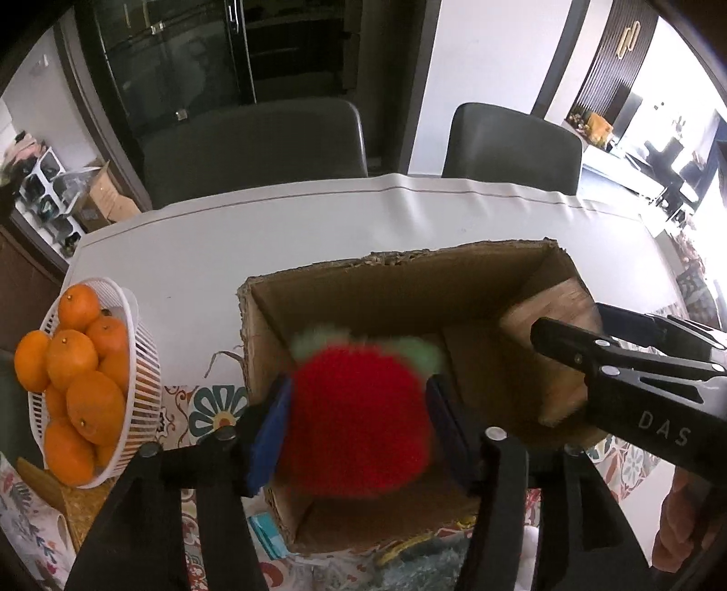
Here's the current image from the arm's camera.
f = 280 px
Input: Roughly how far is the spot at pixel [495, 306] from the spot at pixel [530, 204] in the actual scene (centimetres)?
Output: 28.9
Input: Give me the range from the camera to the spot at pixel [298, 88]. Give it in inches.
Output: 46.0
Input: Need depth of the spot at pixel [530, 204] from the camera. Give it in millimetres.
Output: 410
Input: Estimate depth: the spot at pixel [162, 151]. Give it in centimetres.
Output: 30.7
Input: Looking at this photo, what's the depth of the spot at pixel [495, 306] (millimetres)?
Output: 264
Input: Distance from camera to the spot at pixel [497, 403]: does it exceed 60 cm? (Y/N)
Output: N
